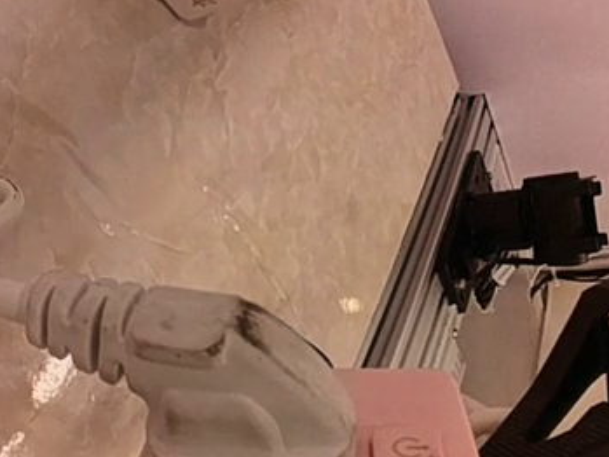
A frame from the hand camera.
A straight line from the surface at (442,190) to the surface at (328,126) would be 21 centimetres long.
The surface at (199,447) and the surface at (581,37) are 72 centimetres apart.
Taking depth into account, the surface at (510,318) and the surface at (180,213) are 58 centimetres apart.
The z-distance from the camera to the surface at (510,318) is 75 centimetres.
Comparing how far the surface at (442,190) and the surface at (328,126) are from the camera, the farther is the surface at (442,190).
The surface at (581,37) sits 66 centimetres from the camera.
When the surface at (199,447) and the surface at (180,213) are compared by camera distance, the farther is the surface at (180,213).
